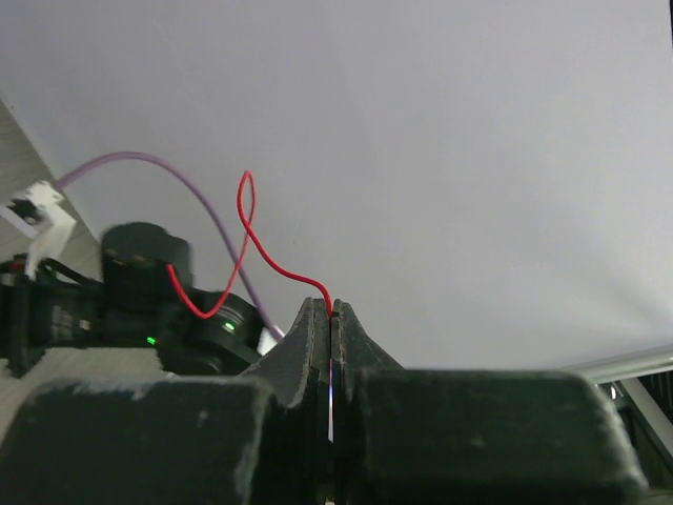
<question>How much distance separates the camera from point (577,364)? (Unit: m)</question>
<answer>0.776 meters</answer>
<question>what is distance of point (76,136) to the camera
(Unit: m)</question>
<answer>0.690 meters</answer>
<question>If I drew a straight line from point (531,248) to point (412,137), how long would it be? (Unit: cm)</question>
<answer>27.6 centimeters</answer>
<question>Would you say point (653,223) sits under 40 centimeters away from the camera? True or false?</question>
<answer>false</answer>
